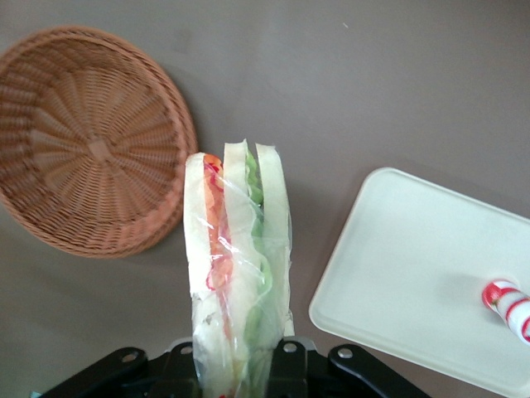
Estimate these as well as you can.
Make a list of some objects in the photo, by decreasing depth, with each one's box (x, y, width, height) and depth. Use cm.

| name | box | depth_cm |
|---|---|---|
| white plastic tray | [310, 168, 220, 230] | 47.5 |
| brown wicker basket | [0, 27, 197, 231] | 44.5 |
| red and white bottle | [482, 279, 48, 66] | 43.4 |

